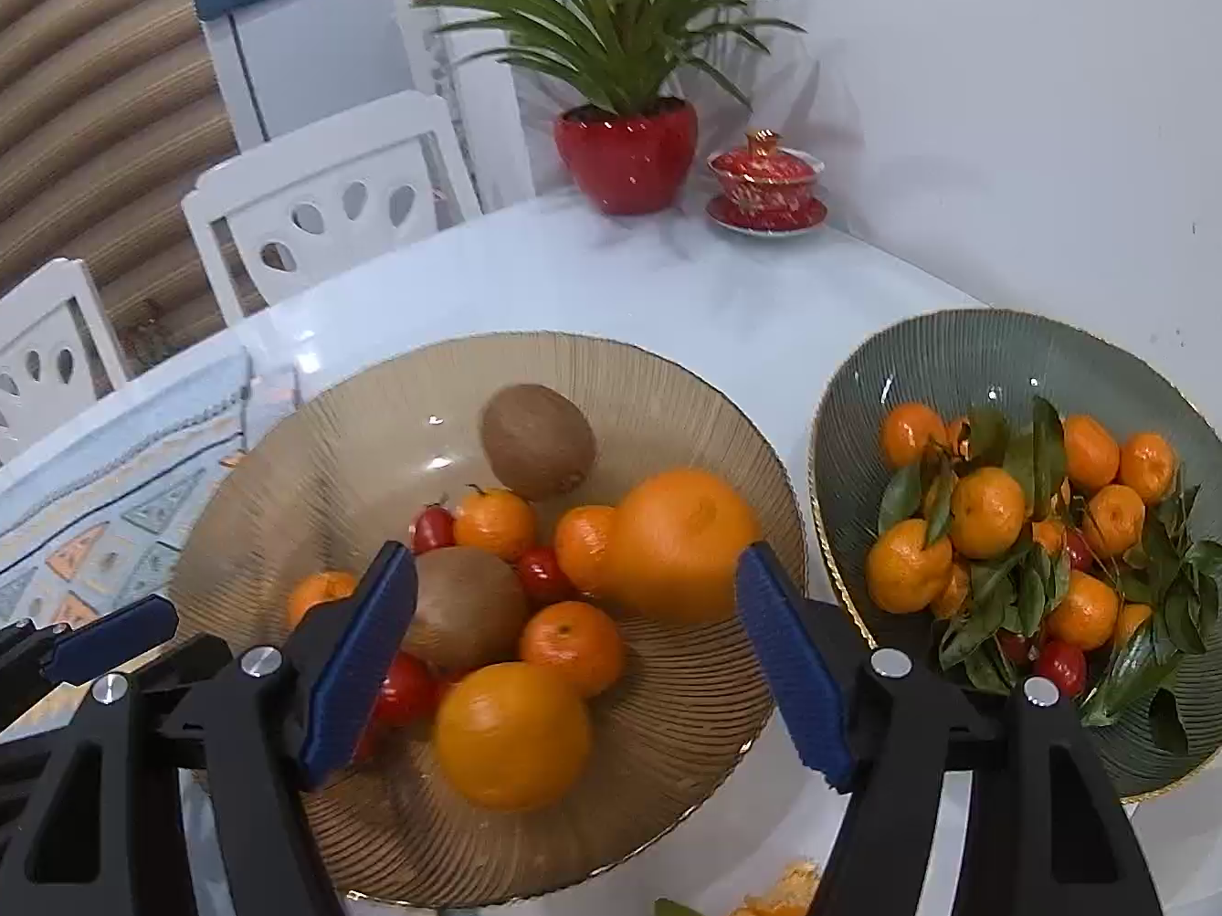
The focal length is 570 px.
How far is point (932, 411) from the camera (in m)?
0.24
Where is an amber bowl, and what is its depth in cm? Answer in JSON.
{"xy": [341, 479], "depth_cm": 29.5}
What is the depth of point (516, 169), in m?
0.70
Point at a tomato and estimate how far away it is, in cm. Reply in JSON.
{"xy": [538, 573], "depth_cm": 24.1}
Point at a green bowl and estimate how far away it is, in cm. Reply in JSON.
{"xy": [960, 359], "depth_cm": 26.1}
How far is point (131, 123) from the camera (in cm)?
114.8
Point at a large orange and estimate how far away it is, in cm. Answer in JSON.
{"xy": [680, 531], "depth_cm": 18.9}
